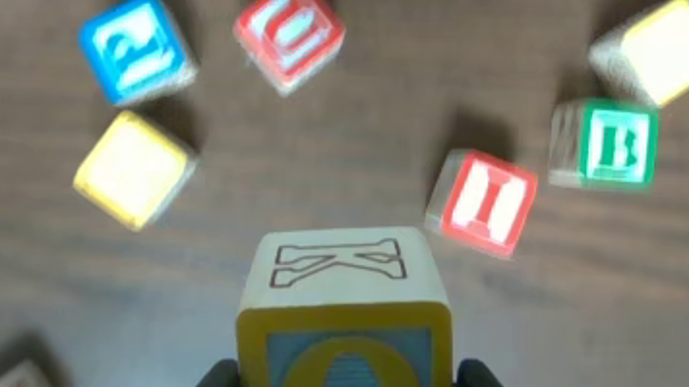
> For the yellow-topped cube at <136, 167> to end up at the big red-framed cube at <287, 29>, does it shift right or left?
[A] left [B] right
B
> With respect to the yellow-topped cube at <136, 167>, is the wooden cube at <343, 310> on the right or the left as seen in the photo?
[A] left [B] right
B
> Up or down in the image: which way must the wooden cube at <343, 310> move to reach the big red-framed cube at <287, 29>?
[A] up [B] down
A
> With respect to the picture, does the big red-framed cube at <287, 29> head down or up to reach the yellow-topped cube at <136, 167>?
[A] up [B] down
B
> to bring the wooden cube at <343, 310> to the big red-framed cube at <287, 29>, closer to camera or farther from camera?
[A] closer [B] farther
B
> is the yellow-topped cube at <136, 167> too wide for a gripper opening of 2 cm?
[A] No [B] Yes
B
